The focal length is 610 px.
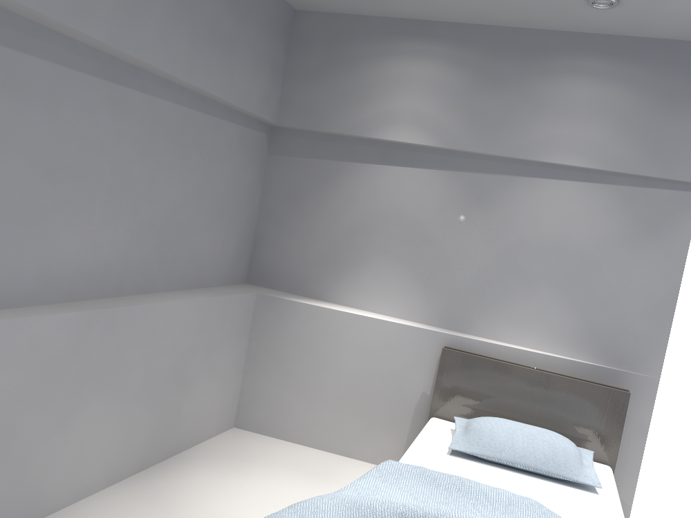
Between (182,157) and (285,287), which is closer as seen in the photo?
(182,157)

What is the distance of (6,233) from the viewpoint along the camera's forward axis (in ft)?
7.66

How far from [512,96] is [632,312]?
4.67 ft

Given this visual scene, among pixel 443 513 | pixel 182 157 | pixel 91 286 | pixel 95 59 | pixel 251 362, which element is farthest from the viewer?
pixel 251 362

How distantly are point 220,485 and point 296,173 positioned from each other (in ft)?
6.64

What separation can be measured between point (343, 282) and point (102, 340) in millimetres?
1701

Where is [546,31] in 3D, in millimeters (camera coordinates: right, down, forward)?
(1162, -1318, 3550)

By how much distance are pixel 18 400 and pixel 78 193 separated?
2.88 feet

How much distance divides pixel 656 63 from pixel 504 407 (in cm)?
209

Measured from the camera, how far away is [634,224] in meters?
3.47

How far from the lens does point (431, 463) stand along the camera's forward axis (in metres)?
2.86

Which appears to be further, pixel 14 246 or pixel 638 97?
pixel 638 97

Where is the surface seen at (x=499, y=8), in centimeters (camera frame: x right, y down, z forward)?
(85, -137, 336)

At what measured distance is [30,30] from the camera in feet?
7.42

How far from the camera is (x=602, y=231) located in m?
3.52

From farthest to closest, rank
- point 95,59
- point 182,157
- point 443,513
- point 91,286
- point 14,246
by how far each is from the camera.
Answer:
point 182,157 > point 91,286 > point 95,59 > point 14,246 > point 443,513

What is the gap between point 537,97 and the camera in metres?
3.57

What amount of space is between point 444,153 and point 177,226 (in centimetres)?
167

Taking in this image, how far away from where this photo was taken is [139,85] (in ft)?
9.42

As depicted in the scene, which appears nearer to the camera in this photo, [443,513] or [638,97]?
[443,513]

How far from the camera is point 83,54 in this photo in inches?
99.1

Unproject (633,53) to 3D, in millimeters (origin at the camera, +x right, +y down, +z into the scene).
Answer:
(1607, -1145, 3416)

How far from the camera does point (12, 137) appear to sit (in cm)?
228
